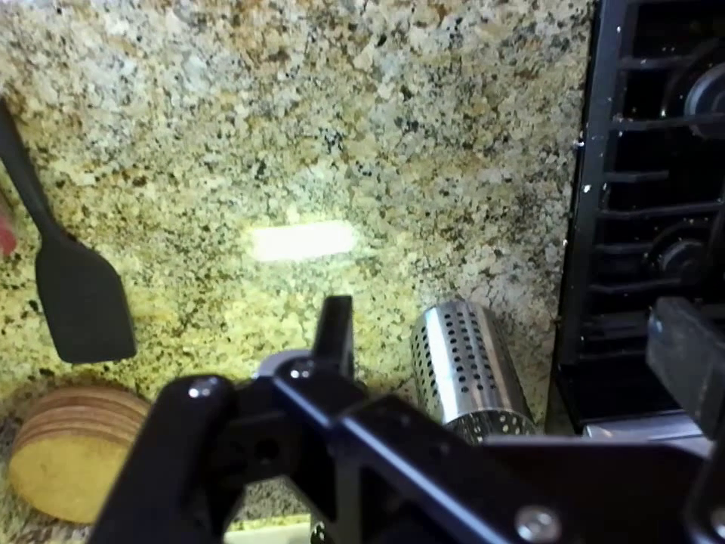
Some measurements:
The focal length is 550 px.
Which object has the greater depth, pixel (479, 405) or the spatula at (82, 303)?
spatula at (82, 303)
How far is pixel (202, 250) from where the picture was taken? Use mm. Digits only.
643
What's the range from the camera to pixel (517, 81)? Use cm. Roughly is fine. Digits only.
54
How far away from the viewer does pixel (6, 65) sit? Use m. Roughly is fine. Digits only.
0.53
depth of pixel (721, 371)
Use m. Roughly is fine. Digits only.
0.12
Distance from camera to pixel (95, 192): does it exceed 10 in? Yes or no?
Yes.
